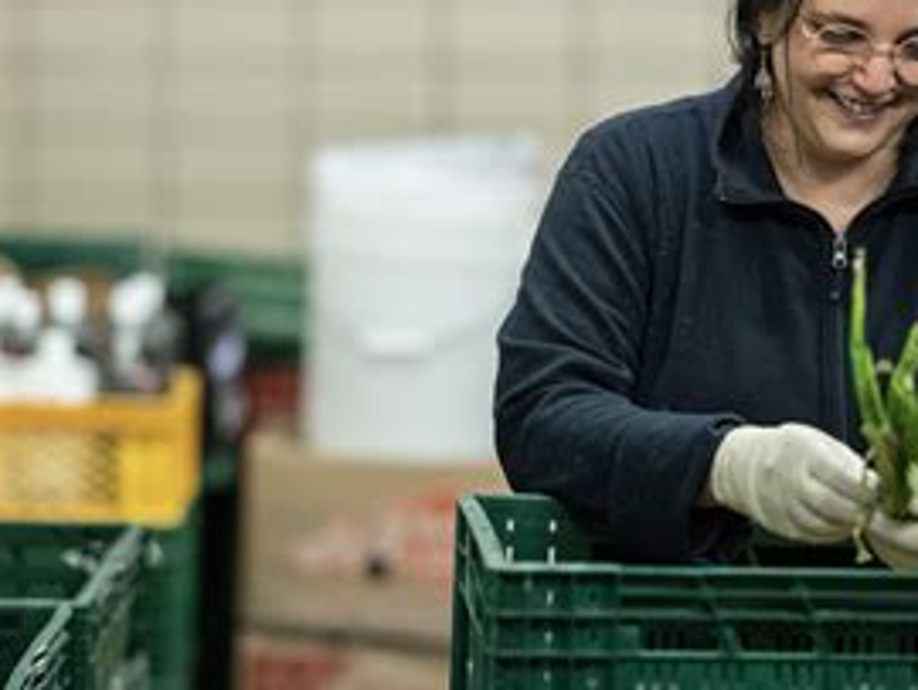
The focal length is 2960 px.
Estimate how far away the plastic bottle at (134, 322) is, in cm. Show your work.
Edges: (141, 270), (131, 391)
Actual span ≈ 19.0 cm
Span in the image = √((141 - 131)² + (391 - 270)²) = 121 px
Distance = focal length × actual span / span in the image = 2960 × 19.0 / 121 = 464.8 cm
